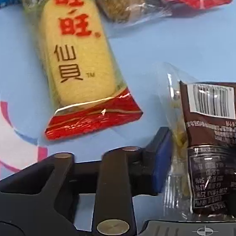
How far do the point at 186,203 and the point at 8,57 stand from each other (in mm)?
132

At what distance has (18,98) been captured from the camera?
0.577 ft

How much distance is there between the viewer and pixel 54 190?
0.085 meters

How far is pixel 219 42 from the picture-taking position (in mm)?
240

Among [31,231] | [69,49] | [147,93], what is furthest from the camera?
[147,93]

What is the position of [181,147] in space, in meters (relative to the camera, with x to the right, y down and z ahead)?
(0.029, 0.014, 0.143)

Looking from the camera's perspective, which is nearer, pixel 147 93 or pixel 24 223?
pixel 24 223

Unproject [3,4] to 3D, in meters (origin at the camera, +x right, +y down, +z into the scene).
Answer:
(-0.083, -0.072, 0.197)

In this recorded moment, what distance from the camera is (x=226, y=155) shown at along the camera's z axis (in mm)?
137

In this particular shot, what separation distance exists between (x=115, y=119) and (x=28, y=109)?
5.0cm

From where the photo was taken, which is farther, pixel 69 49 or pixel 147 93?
pixel 147 93

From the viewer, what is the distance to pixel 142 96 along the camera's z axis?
0.648 feet

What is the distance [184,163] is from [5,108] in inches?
4.02

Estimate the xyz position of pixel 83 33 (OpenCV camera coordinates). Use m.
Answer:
(-0.021, -0.047, 0.176)

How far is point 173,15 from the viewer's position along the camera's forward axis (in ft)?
0.786

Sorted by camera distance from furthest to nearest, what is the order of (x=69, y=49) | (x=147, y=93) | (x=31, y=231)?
(x=147, y=93), (x=69, y=49), (x=31, y=231)

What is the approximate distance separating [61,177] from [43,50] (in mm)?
104

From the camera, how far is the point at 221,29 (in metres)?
0.248

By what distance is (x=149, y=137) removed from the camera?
0.186 meters

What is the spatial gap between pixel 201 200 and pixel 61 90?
8.7 cm

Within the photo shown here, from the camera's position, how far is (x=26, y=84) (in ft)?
0.593

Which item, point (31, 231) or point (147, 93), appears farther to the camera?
point (147, 93)

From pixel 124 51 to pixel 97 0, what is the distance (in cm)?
4.3
